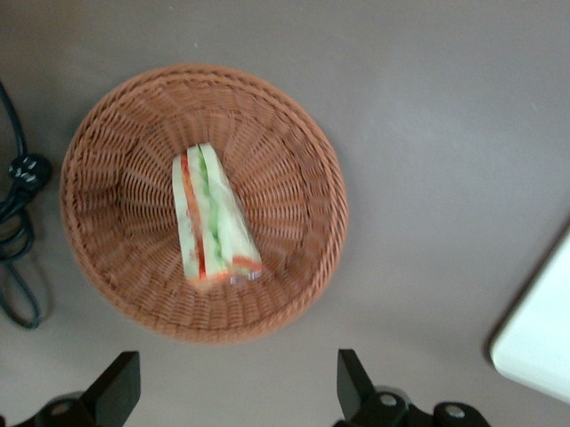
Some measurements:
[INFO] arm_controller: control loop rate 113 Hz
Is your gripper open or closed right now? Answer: My gripper is open, with its two black fingers wide apart.
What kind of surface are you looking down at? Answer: It is a plain, smooth grey surface.
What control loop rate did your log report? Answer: 113 Hz
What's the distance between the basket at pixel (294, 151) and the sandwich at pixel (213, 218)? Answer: 12.0cm
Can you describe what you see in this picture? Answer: I see a wrapped sandwich in a round woven basket on a grey surface, with a black cable at the left, part of a white object at the right, and my two black gripper fingers at the bottom.
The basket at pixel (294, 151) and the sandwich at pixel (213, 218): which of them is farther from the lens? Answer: The basket
